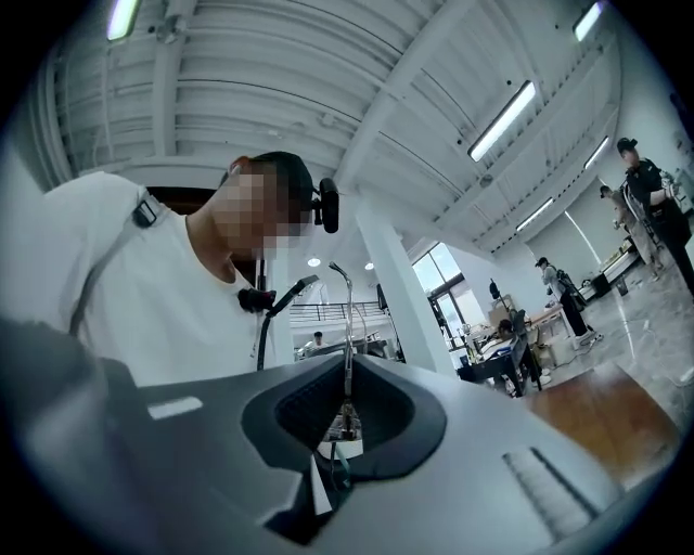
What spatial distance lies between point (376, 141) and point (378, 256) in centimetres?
118.4

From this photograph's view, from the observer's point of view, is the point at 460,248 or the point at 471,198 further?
the point at 460,248

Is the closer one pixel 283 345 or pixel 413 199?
pixel 283 345

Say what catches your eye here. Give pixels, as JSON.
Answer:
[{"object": "glasses", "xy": [347, 326]}]

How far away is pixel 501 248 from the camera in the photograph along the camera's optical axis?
4.019 metres

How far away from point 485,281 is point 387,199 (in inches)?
190.32

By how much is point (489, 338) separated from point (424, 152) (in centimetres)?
260.0

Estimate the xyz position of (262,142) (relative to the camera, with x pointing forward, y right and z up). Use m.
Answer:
(1.133, -0.787, 1.202)

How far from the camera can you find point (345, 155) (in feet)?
4.604

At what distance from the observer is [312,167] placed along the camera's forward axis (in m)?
1.489

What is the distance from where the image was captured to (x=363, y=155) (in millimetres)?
1315

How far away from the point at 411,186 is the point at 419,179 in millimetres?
141

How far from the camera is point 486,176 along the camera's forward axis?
58.12 inches

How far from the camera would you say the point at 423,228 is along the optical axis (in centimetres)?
225.9

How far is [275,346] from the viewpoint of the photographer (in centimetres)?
77.6

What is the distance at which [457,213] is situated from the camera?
7.333ft

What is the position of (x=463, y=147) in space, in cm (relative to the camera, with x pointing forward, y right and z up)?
(142.4, 136.2, 152.9)

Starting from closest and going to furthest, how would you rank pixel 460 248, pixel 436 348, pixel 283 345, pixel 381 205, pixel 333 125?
pixel 283 345, pixel 436 348, pixel 333 125, pixel 381 205, pixel 460 248
